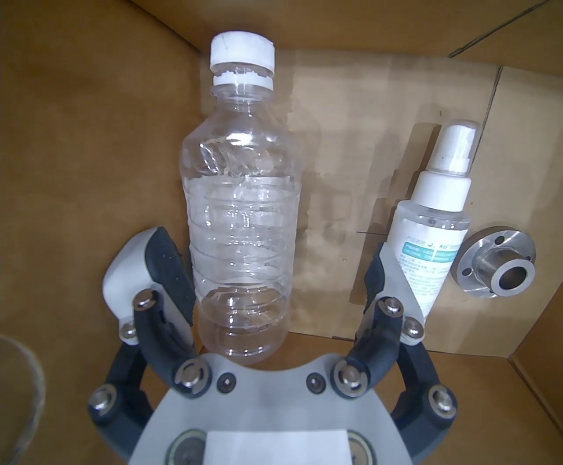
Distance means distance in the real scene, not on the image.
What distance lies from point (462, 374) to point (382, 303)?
0.182m

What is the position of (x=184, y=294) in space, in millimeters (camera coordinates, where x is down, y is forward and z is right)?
(29, 100, -43)

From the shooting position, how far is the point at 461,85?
11.1cm

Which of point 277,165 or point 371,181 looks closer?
point 277,165

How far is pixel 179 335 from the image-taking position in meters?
0.075

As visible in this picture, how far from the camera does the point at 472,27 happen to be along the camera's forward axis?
0.071 metres

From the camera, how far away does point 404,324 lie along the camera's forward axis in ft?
0.257

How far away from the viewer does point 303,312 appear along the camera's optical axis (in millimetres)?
191

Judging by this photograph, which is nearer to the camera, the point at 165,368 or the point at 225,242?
the point at 165,368

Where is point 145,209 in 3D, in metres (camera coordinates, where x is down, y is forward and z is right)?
(-0.013, 0.103, -0.064)

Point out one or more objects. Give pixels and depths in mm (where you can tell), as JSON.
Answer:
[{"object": "metal flange", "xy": [497, 269], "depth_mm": 131}, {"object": "clear water bottle", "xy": [242, 212]}, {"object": "open cardboard box", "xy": [66, 132]}, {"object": "small spray bottle", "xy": [433, 238], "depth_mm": 115}]

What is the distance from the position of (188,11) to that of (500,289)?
236mm

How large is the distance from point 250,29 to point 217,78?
2.8 centimetres

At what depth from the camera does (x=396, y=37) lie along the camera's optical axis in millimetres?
93

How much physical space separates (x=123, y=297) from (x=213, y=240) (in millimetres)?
48

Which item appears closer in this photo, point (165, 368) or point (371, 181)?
point (165, 368)

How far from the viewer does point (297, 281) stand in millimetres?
178

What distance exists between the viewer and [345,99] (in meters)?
0.123
